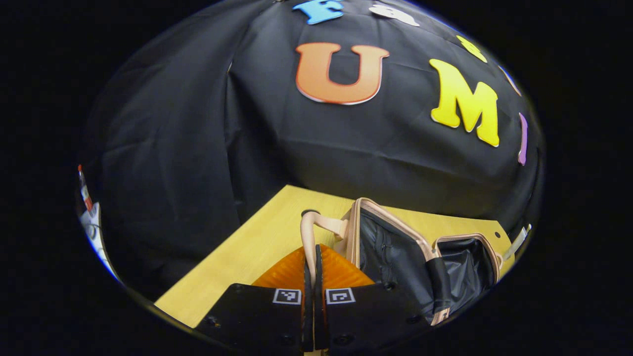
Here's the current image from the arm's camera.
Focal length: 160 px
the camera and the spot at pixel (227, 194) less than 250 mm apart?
No

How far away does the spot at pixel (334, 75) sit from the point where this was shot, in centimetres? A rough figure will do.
36 cm

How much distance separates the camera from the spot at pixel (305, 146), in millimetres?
464 mm

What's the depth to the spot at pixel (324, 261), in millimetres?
104 mm

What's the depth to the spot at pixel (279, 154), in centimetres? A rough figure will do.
50 cm

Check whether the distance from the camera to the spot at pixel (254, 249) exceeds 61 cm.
No

